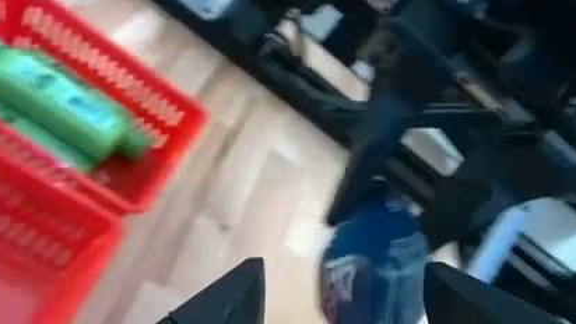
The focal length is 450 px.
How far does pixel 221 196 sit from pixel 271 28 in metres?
0.21

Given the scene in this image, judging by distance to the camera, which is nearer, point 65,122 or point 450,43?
point 450,43

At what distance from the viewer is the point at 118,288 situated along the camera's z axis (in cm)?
27.1

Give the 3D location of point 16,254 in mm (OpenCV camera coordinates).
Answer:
(-149, 51, 248)

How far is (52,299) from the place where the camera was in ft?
0.77

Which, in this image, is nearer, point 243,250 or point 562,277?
point 243,250

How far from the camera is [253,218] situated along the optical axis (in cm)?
37.4

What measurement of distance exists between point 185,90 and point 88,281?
0.817 ft

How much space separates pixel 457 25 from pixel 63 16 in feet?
0.87

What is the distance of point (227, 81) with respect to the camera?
47.1cm

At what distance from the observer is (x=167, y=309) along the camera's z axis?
28.1 centimetres

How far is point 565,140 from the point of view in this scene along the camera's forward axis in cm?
17.0

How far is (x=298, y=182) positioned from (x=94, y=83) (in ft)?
0.65

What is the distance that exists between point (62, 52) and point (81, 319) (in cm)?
18.4

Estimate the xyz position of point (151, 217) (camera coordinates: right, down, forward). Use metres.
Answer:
(-0.095, 0.039, 0.317)

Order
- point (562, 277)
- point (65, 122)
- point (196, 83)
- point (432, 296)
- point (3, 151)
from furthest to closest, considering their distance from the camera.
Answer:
point (562, 277) → point (196, 83) → point (65, 122) → point (3, 151) → point (432, 296)

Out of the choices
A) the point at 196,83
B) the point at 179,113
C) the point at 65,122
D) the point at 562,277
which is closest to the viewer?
the point at 65,122

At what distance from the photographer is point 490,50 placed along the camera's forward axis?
6.79 inches

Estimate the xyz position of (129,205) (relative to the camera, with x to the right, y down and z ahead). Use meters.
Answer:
(-0.085, 0.024, 0.245)

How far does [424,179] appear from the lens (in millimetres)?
563

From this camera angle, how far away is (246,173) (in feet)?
1.32

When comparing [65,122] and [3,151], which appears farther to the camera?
[65,122]

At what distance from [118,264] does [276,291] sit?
0.12m
